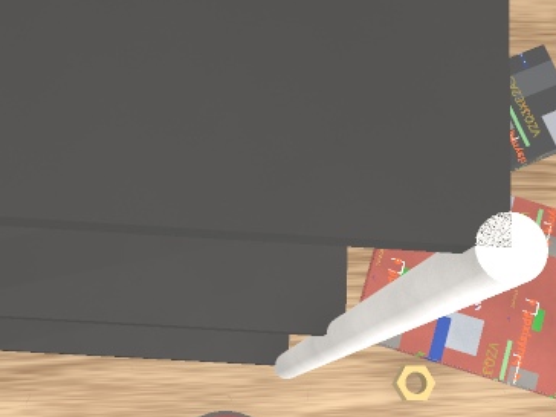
The surface at x=269, y=330 and the surface at x=515, y=14: which is further from the camera? Answer in a sentence. That would be the surface at x=515, y=14.
The surface at x=379, y=220 and the surface at x=536, y=316: which is further from the camera? Answer in a sentence. That would be the surface at x=536, y=316.
The surface at x=234, y=106 and the surface at x=355, y=252: which is further from the camera? Answer in a sentence. That would be the surface at x=355, y=252.
